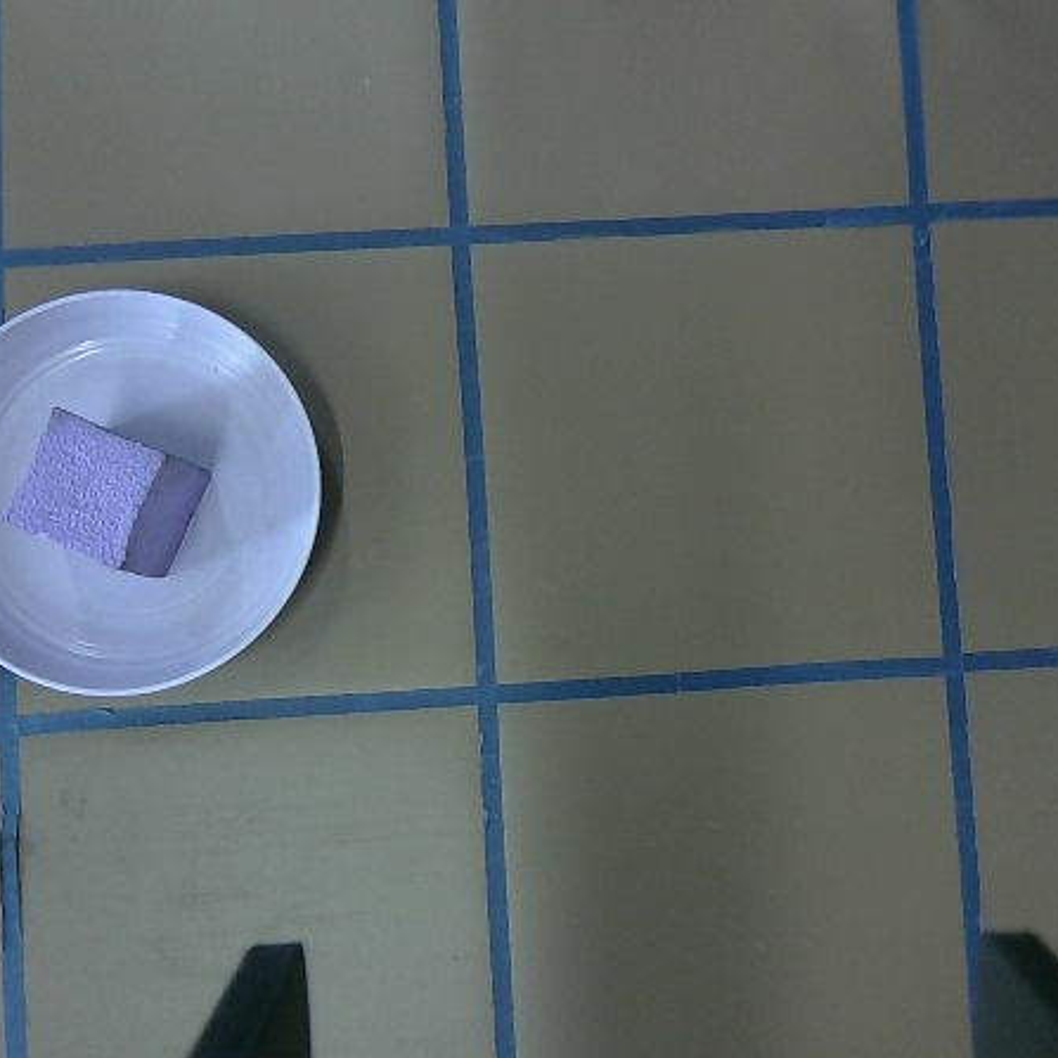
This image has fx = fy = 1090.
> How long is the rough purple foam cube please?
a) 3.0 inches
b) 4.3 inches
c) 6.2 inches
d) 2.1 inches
a
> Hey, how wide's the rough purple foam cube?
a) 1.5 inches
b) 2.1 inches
b
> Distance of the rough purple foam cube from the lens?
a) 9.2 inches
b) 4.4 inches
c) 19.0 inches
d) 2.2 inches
c
